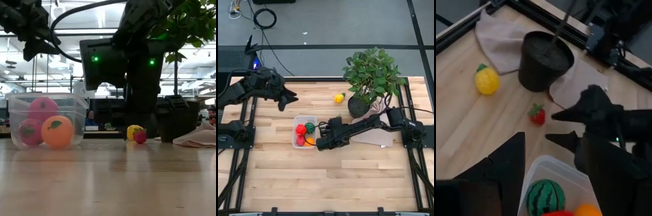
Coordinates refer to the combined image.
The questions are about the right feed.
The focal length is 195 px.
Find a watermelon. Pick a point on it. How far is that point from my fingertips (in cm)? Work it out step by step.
Where the fingertips would meet: at (555, 144), depth ≈ 11.0 cm
Watermelon: at (545, 196), depth ≈ 27.5 cm
Ahead = object depth - fingertip depth = 27.5 - 11.0 = 16.5 cm
Right of the fingertips ≈ 0.1 cm
Down from the fingertips ≈ 10.4 cm
Straight-line distance = √(ahead² + right² + down²) = √(16.5² + 0.1² + 10.4²) = 19.5 cm
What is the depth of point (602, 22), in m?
2.243
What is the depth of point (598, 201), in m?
0.086
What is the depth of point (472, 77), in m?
0.419
